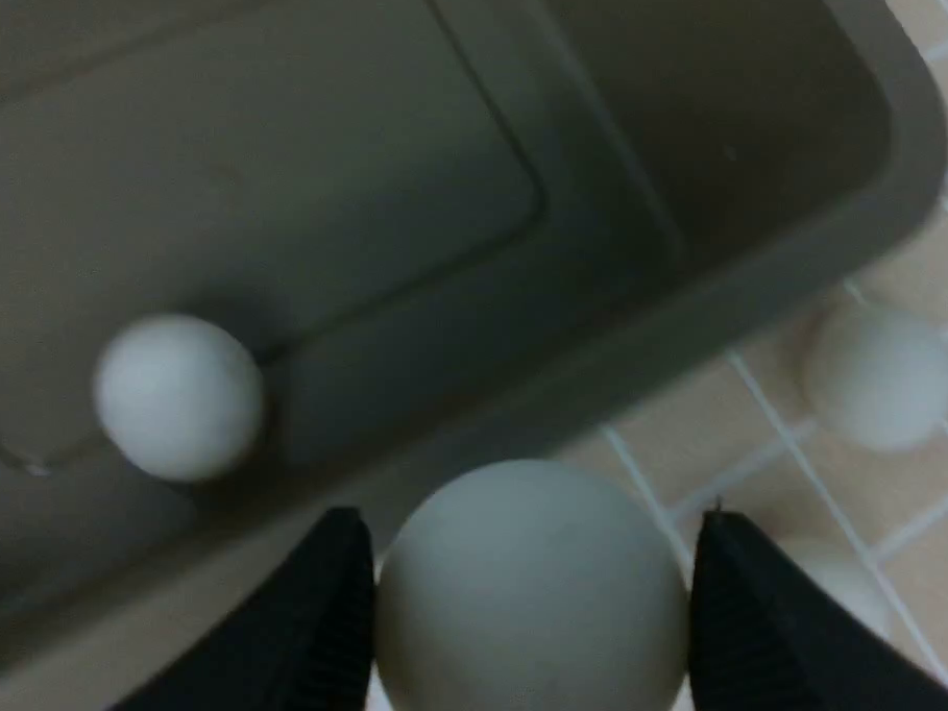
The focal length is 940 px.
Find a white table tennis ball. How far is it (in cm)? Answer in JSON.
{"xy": [531, 597], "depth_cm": 9.9}
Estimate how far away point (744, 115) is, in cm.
26.7
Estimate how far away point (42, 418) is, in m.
0.26
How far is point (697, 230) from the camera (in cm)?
30.1
